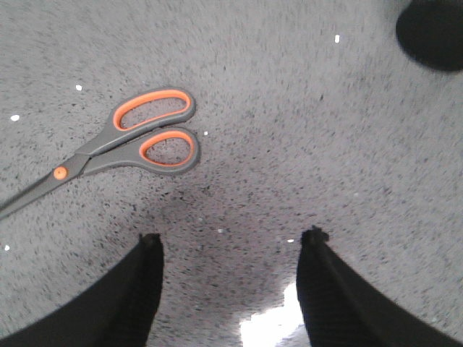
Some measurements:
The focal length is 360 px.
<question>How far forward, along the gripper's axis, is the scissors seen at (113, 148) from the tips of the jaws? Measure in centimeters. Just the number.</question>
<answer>19.2</answer>
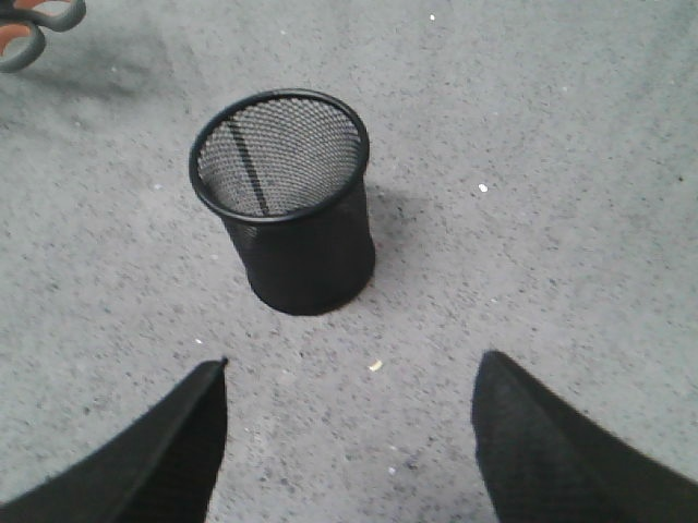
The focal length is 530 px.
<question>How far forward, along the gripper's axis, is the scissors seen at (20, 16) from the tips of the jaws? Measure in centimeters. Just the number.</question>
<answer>32.1</answer>
